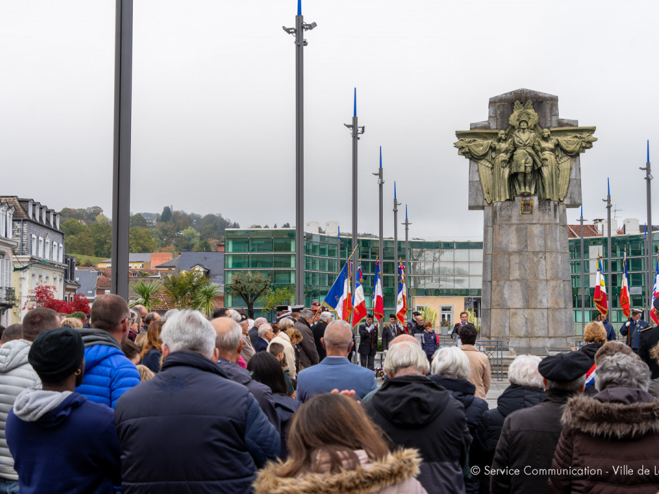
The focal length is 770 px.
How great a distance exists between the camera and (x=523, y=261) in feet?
72.1

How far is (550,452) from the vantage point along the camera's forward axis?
178 inches

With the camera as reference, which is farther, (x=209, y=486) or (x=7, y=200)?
(x=7, y=200)

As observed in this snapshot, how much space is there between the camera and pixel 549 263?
72.2 feet

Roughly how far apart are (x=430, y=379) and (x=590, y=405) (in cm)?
131

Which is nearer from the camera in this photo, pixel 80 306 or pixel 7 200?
pixel 80 306

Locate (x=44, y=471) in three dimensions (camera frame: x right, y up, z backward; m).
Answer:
(-1.46, -1.15, -4.01)

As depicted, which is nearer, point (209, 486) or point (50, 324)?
point (209, 486)

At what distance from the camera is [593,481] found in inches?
155

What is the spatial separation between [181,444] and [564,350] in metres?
18.7

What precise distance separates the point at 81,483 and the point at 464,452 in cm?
216

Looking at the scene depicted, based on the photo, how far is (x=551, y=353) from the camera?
2042cm

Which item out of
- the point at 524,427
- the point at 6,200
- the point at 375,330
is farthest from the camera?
the point at 6,200

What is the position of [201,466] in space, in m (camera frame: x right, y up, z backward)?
(-0.62, -1.07, -3.77)

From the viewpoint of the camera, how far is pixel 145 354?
7793 mm

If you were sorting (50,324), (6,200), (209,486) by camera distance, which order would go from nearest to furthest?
(209,486) < (50,324) < (6,200)

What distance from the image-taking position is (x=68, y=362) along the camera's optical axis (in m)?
4.15

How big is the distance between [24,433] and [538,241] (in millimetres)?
19449

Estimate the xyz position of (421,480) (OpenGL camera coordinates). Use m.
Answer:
(0.52, -1.31, -4.34)

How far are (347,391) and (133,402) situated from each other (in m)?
1.26

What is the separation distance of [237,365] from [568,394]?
7.18 ft

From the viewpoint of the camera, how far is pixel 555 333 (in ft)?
71.8

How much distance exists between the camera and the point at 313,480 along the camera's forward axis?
2.74m
